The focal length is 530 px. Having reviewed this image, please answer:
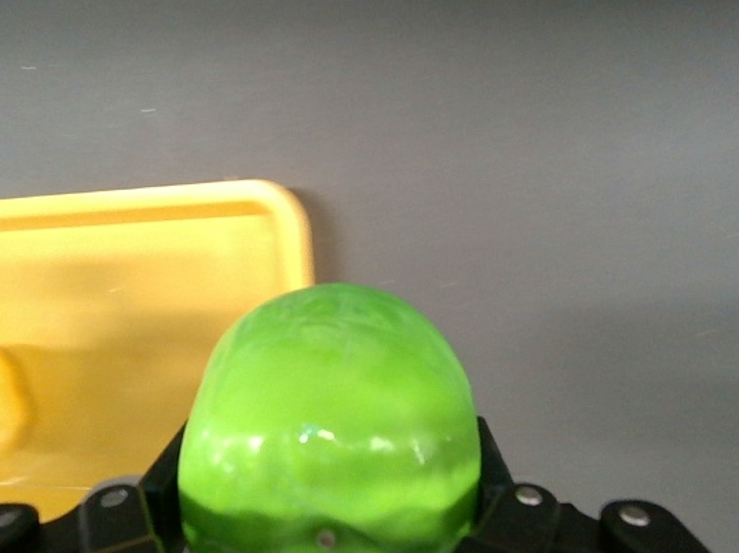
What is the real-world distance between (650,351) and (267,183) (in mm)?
274

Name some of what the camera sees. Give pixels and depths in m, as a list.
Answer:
- tray (109,284): 0.405 m
- apple (329,436): 0.113 m

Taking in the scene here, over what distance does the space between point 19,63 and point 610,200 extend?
0.439m

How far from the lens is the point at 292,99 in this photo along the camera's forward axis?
0.363 m

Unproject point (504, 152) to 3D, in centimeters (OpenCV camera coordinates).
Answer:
(8.8, -8.2, 34.7)

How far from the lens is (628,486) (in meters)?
0.365

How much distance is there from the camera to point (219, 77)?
36.9 cm

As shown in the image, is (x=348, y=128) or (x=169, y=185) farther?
(x=169, y=185)

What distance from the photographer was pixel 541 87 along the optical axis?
0.337m

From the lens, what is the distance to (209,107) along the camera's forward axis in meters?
0.374

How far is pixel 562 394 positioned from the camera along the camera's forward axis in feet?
1.192

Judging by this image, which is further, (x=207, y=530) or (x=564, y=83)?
(x=564, y=83)

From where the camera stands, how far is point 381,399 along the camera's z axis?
0.118 meters

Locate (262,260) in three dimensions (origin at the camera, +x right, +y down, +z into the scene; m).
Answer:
(-0.077, -0.012, 0.382)

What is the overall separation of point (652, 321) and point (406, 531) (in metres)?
0.293

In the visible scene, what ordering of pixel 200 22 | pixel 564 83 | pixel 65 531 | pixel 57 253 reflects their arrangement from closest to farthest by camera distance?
1. pixel 65 531
2. pixel 564 83
3. pixel 200 22
4. pixel 57 253

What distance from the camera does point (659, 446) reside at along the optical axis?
0.358 metres

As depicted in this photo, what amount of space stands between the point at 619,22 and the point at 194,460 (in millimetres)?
346
